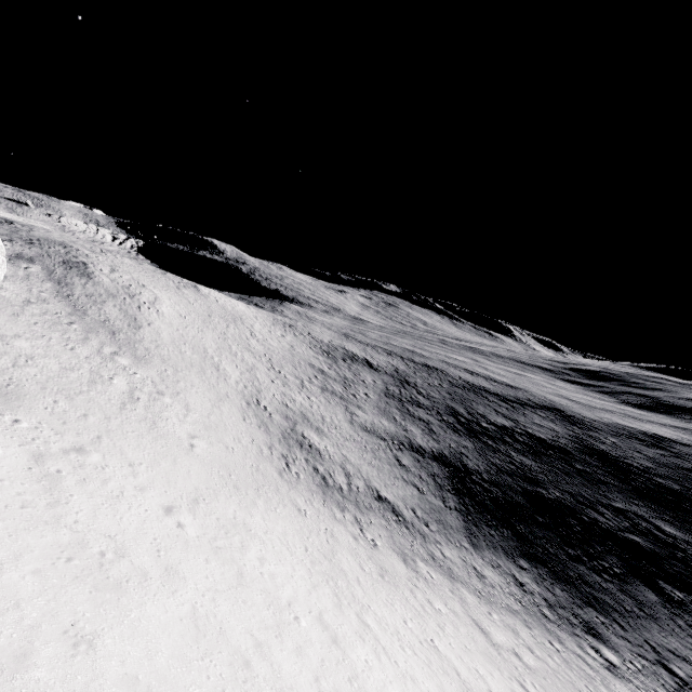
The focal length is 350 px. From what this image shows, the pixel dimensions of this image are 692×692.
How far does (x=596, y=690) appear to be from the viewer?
788 inches

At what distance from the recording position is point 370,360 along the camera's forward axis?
7412cm

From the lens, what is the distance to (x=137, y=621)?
930 centimetres

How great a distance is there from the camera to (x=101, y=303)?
3225 cm

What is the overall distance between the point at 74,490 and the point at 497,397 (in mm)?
75232

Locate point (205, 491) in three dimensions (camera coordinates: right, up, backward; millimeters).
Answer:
(-7885, -8190, -19484)

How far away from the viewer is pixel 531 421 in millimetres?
64625

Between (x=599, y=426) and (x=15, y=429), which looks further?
(x=599, y=426)

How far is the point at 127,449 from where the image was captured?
1833 cm

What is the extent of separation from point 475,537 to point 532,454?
2405 centimetres

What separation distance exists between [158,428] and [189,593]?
43.0 ft

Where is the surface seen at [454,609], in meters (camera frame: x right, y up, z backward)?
(7.02, -17.00, -22.34)

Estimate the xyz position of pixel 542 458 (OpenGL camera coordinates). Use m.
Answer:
(28.61, -16.47, -50.44)

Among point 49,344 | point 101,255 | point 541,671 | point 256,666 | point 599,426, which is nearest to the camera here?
point 256,666

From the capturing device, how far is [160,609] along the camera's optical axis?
33.3ft

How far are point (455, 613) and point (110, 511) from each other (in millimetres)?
21040

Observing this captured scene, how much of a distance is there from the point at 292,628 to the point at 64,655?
26.0 ft

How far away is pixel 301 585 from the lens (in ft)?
54.3

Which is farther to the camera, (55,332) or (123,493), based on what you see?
(55,332)

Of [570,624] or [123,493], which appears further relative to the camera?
[570,624]

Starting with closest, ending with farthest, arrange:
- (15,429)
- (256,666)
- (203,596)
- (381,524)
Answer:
(256,666), (203,596), (15,429), (381,524)

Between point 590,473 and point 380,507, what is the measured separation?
120 ft

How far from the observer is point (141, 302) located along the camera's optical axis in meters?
37.4
